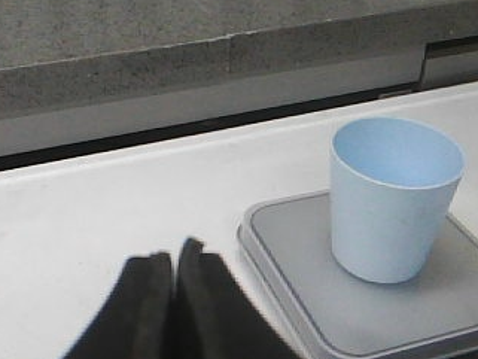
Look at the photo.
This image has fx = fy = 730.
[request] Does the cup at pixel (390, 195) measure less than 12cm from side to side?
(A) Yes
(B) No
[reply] A
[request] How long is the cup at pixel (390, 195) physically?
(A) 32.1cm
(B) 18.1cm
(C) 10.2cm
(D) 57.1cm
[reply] C
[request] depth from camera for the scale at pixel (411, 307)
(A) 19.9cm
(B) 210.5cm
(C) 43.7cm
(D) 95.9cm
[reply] C
